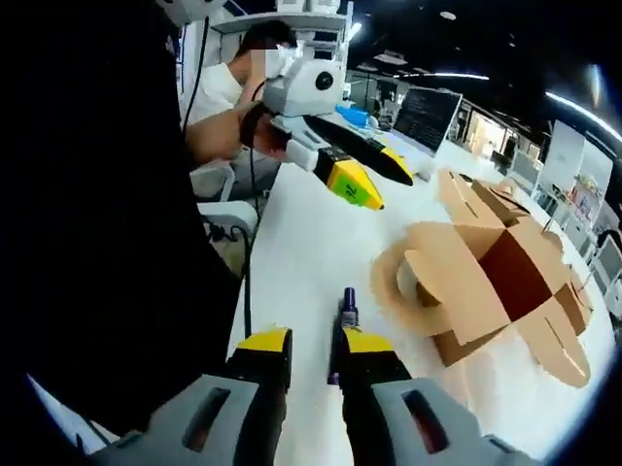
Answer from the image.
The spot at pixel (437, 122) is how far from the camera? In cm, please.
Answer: Approx. 50.3 cm.
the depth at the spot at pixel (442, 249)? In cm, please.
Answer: Approx. 12.0 cm.
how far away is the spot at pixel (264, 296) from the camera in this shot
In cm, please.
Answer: Approx. 17.8 cm.
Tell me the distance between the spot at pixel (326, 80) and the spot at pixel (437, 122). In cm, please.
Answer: Approx. 55.0 cm.
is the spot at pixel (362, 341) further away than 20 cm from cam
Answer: Nope.
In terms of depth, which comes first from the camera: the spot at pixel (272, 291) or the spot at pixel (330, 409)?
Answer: The spot at pixel (330, 409).
